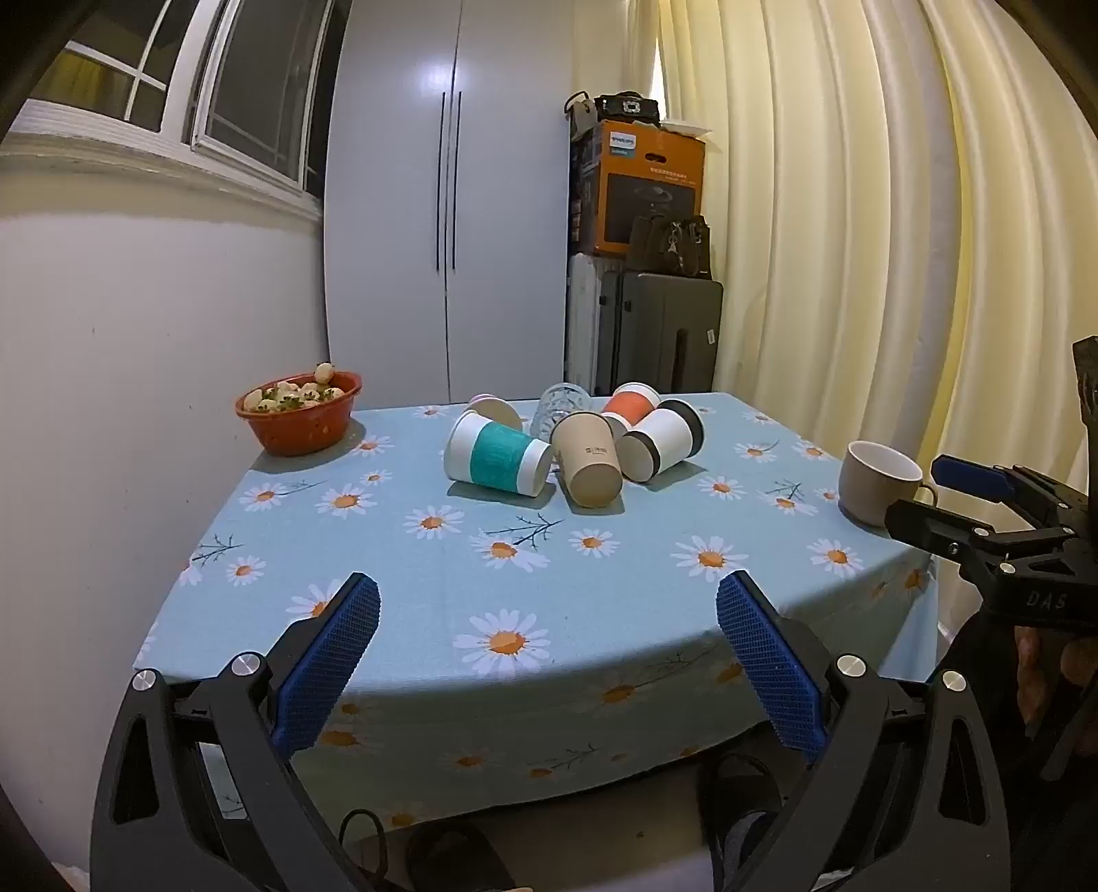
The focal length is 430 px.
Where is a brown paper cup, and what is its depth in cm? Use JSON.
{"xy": [587, 459], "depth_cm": 38.6}
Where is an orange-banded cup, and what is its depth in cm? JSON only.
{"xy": [631, 404], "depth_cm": 50.9}
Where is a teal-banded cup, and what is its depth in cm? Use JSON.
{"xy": [495, 456], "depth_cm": 39.7}
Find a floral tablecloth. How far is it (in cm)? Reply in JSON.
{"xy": [439, 549], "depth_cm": 33.9}
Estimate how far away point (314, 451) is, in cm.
49.1
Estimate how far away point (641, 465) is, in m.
0.440
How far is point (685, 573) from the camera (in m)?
0.318
